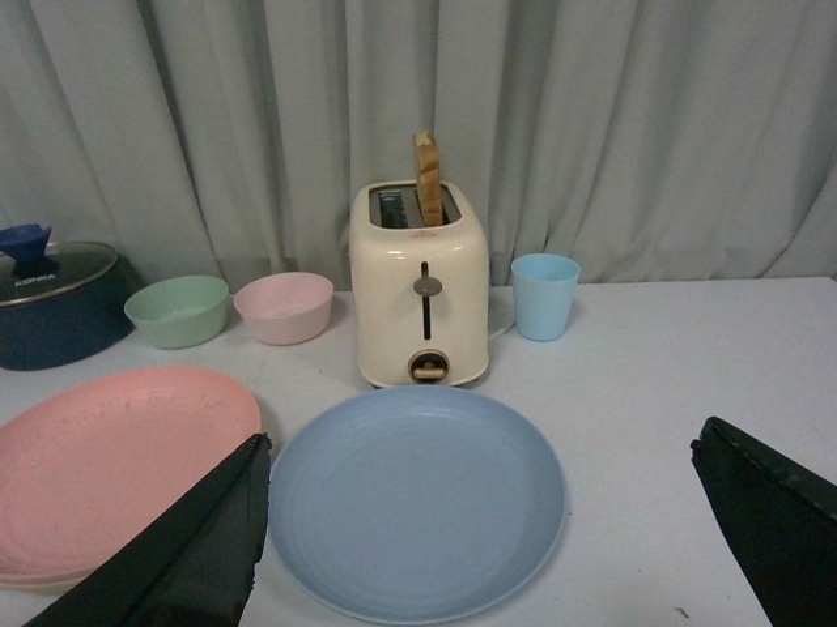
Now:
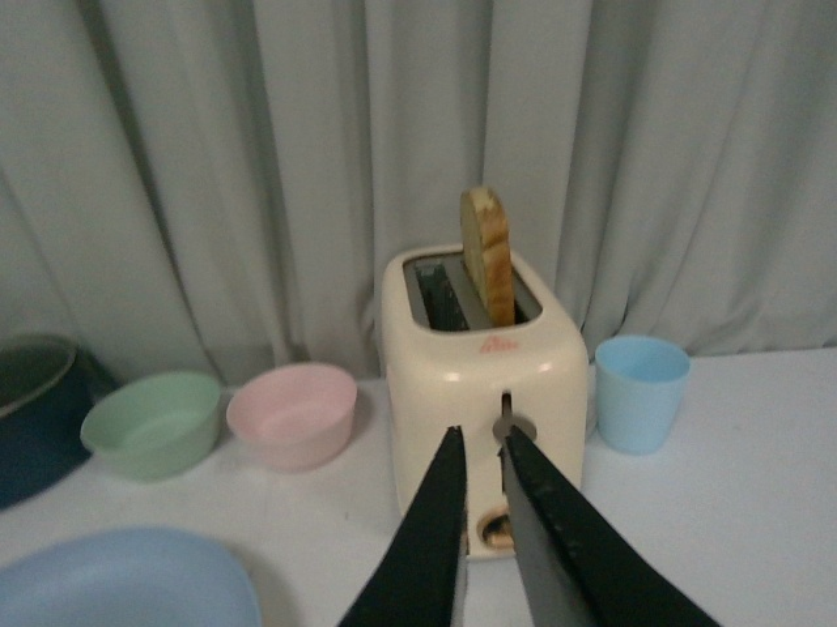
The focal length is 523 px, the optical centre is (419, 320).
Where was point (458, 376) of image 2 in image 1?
[392, 252]
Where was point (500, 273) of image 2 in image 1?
[432, 191]
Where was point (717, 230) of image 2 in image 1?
[614, 177]
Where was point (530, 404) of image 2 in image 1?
[442, 273]
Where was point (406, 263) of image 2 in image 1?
[372, 190]
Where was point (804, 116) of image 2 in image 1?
[676, 91]
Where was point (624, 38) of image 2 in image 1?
[539, 25]
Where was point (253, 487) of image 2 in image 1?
[252, 355]
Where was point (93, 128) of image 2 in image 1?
[140, 78]
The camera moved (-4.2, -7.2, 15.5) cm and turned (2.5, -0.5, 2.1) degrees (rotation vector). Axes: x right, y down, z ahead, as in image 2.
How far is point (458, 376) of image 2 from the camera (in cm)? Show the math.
In image 1: (392, 252)
Lens distortion: small
Corrected for the turn = (392, 252) rotated by (-2.5, 0.5, -2.1) degrees = (395, 276)
Parallax in y = 276 - 376 = -100 px
Pixels from centre = 276 - 320 = -44 px
Depth = (focal length * move down - pixels from centre * move ahead) / parallax = (523 * (-7.2) - (-44) * 15.5) / (-100) = (-3765.6 - (-682)) / (-100) = -3083.6 / (-100) = 30.8 cm
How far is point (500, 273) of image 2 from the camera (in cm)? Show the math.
In image 1: (432, 191)
Lens distortion: small
Corrected for the turn = (432, 191) rotated by (-2.5, 0.5, -2.1) degrees = (432, 214)
Parallax in x = 432 - 500 = -68 px
Pixels from centre = 432 - 419 = 13 px
Depth = (focal length * move right - pixels from centre * move ahead) / parallax = (523 * (-4.2) - 13 * 15.5) / (-68) = (-2196.6 - 201.5) / (-68) = -2398.1 / (-68) = 35.3 cm
